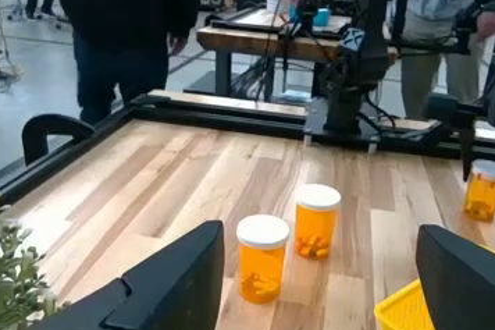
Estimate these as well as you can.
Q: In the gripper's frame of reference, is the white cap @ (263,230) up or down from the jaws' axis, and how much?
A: down: 12.3 cm
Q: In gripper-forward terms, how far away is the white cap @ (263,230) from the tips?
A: around 24.5 cm
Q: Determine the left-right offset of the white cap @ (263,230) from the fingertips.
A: left: 3.1 cm
